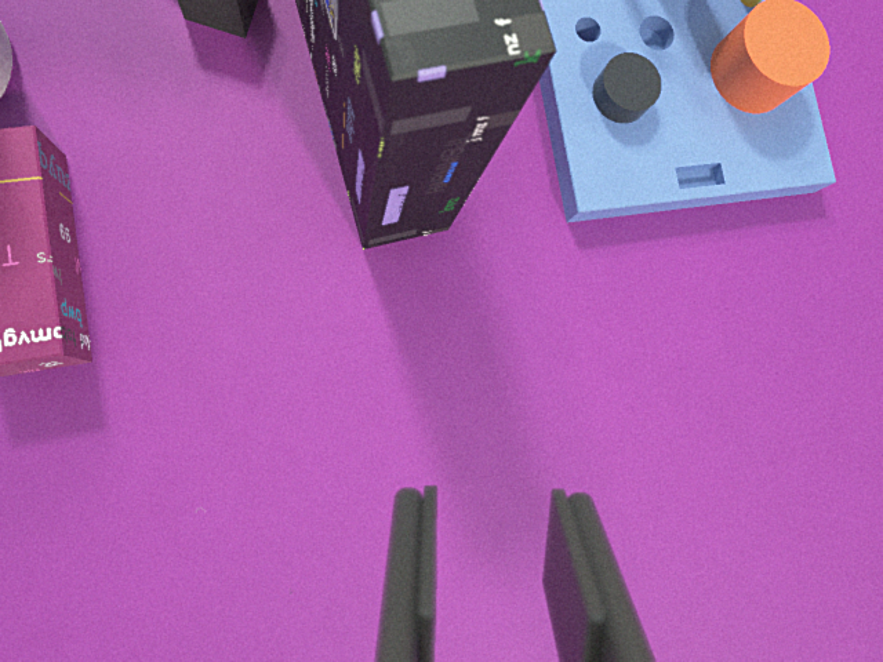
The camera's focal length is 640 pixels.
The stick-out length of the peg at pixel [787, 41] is 1.0 inches.
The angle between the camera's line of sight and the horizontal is 78 degrees.
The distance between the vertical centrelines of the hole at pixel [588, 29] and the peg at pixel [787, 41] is 3.2 inches.
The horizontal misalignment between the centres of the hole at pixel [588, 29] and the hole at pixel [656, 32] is 1.3 inches.
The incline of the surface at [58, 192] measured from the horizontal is 90 degrees.
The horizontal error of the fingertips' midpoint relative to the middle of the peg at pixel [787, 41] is 9.7 inches.
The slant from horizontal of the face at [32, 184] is 2 degrees.
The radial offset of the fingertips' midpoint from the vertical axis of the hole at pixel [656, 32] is 9.0 inches.
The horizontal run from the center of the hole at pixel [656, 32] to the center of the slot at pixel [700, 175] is 2.8 inches.
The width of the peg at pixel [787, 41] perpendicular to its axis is 1.6 inches.
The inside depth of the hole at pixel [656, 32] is 0.4 inches.
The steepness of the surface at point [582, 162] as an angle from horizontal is 0 degrees.
